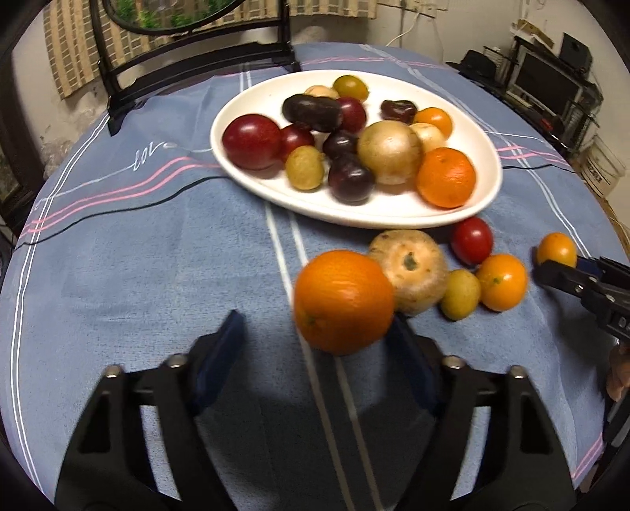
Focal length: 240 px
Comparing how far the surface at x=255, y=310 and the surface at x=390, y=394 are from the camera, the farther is the surface at x=255, y=310.
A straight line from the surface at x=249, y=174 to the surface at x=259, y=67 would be 0.39 m long.
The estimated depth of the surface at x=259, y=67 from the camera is 0.38 m.
